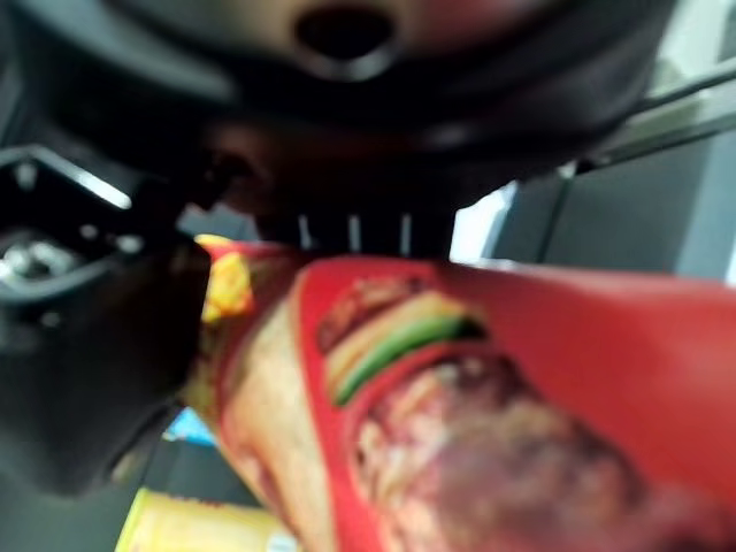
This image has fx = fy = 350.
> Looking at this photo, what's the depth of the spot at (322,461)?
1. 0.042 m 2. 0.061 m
2.
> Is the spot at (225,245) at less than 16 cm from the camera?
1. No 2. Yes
2.
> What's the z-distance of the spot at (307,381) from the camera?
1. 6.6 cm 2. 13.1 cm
1.
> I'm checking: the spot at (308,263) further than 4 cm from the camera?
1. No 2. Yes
2.
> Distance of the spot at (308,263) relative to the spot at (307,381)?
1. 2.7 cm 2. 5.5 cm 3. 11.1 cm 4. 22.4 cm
1.
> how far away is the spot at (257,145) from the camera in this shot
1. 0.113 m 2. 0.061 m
2.
